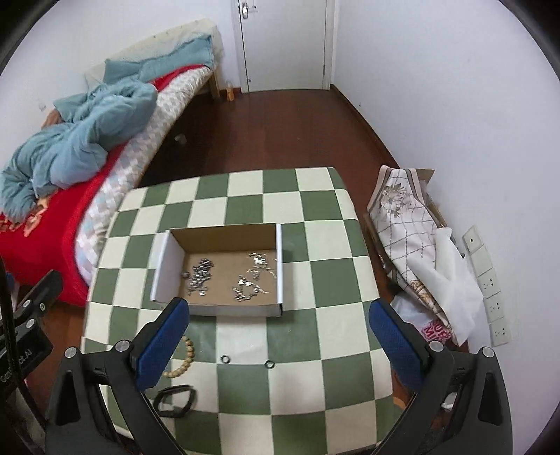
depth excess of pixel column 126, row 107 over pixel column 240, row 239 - 0.109 metres
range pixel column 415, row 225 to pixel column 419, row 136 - 0.501 metres
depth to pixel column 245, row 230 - 0.323 metres
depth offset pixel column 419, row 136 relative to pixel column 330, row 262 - 0.438 metres
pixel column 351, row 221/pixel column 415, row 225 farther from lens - Pixel column 415, row 225
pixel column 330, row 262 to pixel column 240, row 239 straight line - 0.152 metres
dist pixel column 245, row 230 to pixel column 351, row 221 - 0.205 metres
